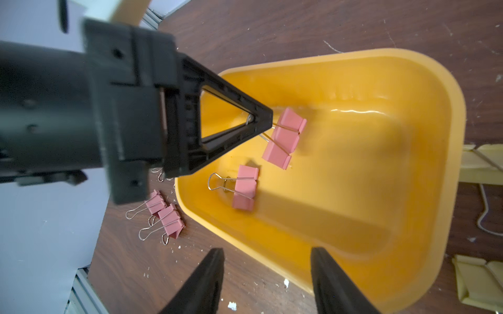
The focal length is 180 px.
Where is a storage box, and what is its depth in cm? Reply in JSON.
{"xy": [460, 108], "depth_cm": 9.9}
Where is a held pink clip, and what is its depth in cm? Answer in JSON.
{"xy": [284, 139], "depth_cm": 17.8}
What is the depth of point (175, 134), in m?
0.101
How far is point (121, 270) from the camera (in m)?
0.361
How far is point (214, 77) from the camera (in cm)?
11.1
